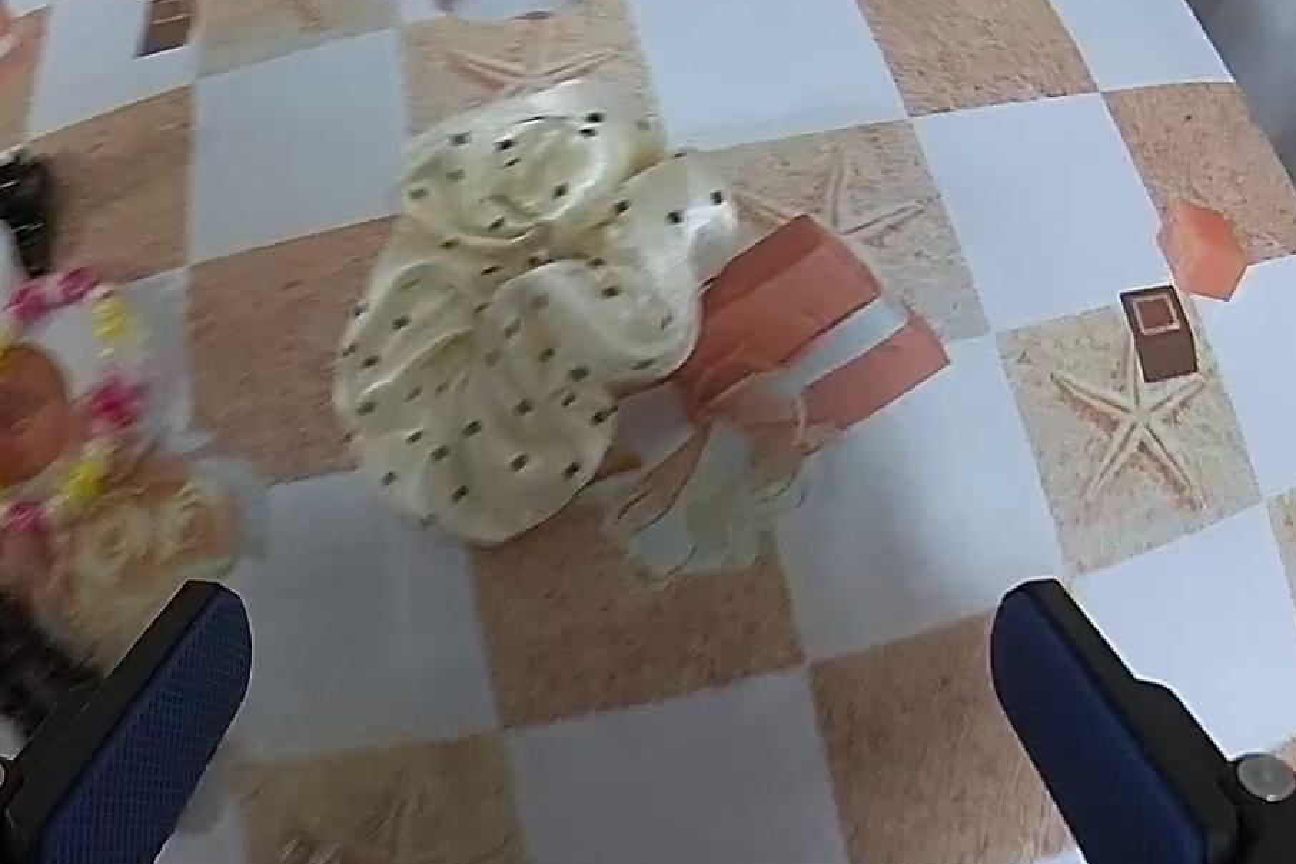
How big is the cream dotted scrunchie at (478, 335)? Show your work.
True size ≈ 9.8 cm
Edges: (435, 522), (616, 97)
Size in the image = √((616 - 435)² + (522 - 97)²) = 462 px
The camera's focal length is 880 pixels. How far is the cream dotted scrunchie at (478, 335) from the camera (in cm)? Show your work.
Depth = focal length · true size / size in the image = 880 · 9.8 / 462 = 18.7 cm
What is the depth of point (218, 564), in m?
0.189
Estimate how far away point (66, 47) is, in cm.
24.8
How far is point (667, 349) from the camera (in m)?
0.155
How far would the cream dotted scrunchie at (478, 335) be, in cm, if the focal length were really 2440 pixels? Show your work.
Depth = focal length · true size / size in the image = 2440 · 9.8 / 462 = 51.8 cm
